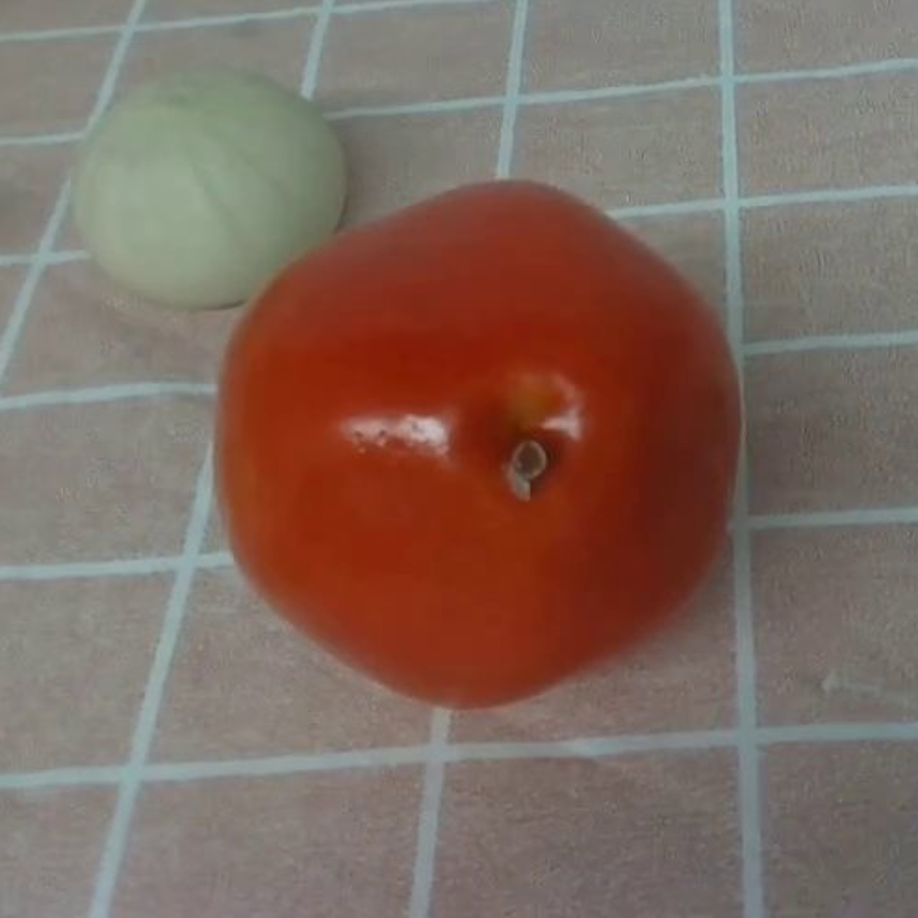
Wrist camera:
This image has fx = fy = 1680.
Operator: Determine whether the red fruit is narrower than 0.2 m.
Robot: Yes.
Operator: What depth does the camera see the red fruit at?
Robot: About 0.227 m.
